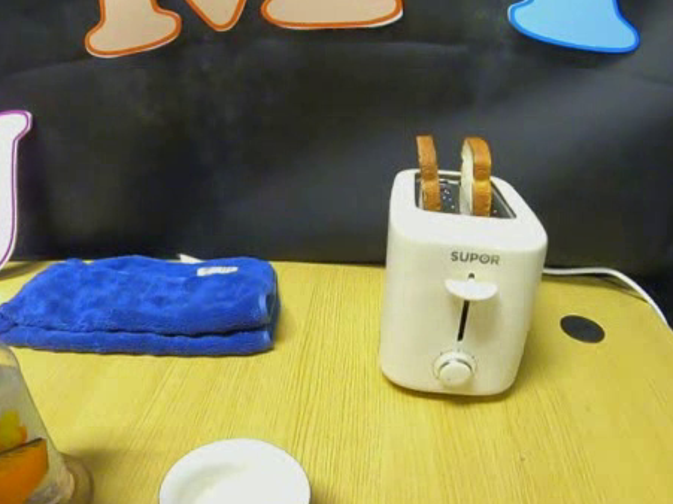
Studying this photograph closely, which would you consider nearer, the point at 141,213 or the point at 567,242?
the point at 567,242

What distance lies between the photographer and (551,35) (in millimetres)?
461

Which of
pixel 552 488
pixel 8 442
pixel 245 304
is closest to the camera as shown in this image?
pixel 8 442

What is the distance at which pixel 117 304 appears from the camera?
18.92 inches

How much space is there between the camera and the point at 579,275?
60.8 cm

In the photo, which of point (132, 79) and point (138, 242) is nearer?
point (132, 79)

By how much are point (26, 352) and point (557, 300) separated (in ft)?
2.070

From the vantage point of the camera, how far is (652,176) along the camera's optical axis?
19.61 inches

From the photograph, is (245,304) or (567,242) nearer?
(245,304)

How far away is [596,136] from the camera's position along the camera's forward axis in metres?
0.498

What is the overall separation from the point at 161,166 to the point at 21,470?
48.8 cm

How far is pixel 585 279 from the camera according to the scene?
1.992 ft

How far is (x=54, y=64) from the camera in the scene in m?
0.516

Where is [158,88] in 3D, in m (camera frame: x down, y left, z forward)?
(-0.242, 0.213, 0.545)

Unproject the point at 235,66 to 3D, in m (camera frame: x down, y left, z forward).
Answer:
(-0.257, 0.113, 0.528)

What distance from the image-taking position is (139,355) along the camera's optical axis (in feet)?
1.458

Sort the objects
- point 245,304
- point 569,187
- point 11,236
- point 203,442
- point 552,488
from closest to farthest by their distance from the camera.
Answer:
point 552,488
point 203,442
point 245,304
point 569,187
point 11,236

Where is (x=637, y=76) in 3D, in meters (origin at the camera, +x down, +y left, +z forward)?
(-0.255, -0.360, 0.455)

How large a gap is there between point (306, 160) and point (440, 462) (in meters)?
0.418

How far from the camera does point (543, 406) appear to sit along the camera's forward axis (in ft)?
1.219

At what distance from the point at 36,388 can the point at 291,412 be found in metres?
0.258

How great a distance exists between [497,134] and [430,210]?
7.96 inches

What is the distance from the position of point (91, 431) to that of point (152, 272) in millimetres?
273
